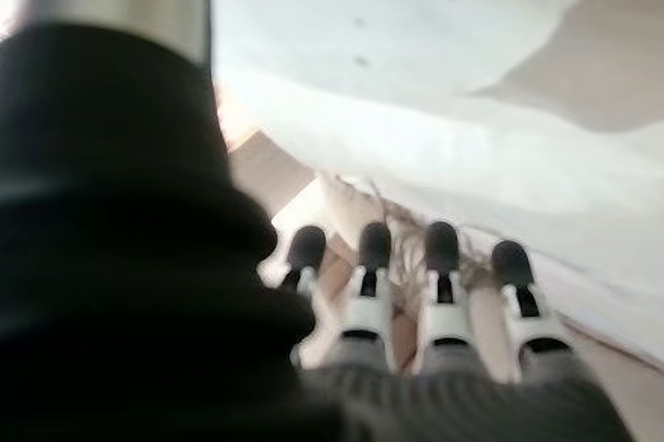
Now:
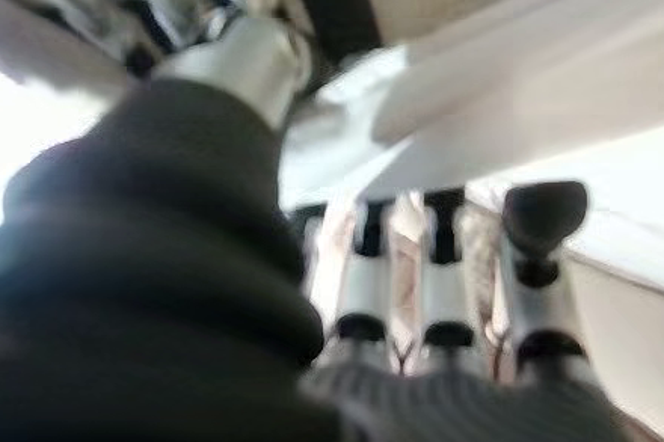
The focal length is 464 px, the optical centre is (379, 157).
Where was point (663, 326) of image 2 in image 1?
[624, 389]
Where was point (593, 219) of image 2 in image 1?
[558, 274]
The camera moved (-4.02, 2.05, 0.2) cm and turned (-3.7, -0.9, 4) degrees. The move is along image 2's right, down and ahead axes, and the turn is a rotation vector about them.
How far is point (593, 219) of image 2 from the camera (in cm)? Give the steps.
In image 1: (558, 274)
Lens distortion: small
With the camera's turn undone = (558, 274) rotated by (3.7, 0.9, -4) degrees = (571, 230)
Shift in x = 571 - 593 = -22 px
Pixels from centre = 571 - 379 = 192 px
Depth = (focal length × move right - pixels from centre × move ahead) / shift = (464 × (-4.02) - 192 × 0.2) / (-22) = (-1865.28 - 38.4) / (-22) = -1903.68 / (-22) = 86.5 cm
